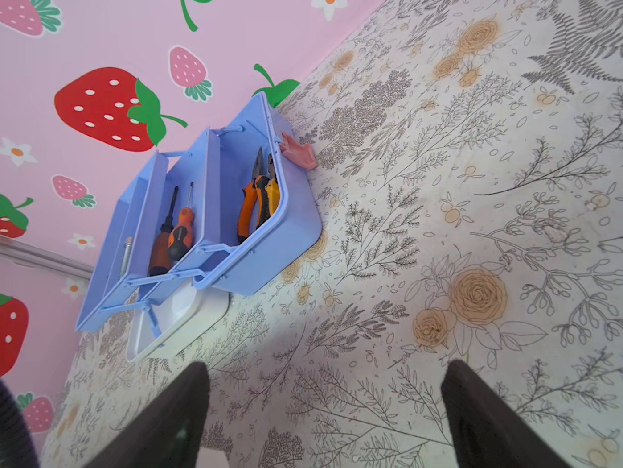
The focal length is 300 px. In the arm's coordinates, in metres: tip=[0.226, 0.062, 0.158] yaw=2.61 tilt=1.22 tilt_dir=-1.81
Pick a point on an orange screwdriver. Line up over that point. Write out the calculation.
Orange screwdriver: at (182, 234)
Where the gripper would land: (470, 414)
Error right in the image ≈ -0.265 m
Error up in the image ≈ 0.182 m
Image right, in the arm's axes = (cos(yaw), sin(yaw)) = (cos(2.61), sin(2.61)) = (-0.862, 0.507)
Image up, in the arm's axes = (-sin(yaw), cos(yaw)) = (-0.507, -0.862)
Move = error right · image right + error up · image up = -0.265 · (-0.862, 0.507) + 0.182 · (-0.507, -0.862) = (0.136, -0.291) m
Goal = tip + move = (0.226, 0.062) + (0.136, -0.291) = (0.362, -0.229) m
Distance to move = √(0.136² + (-0.291)²) = 0.321 m
Lined up to begin with (within 0.02 m)? 0.321 ≥ 0.02, so no
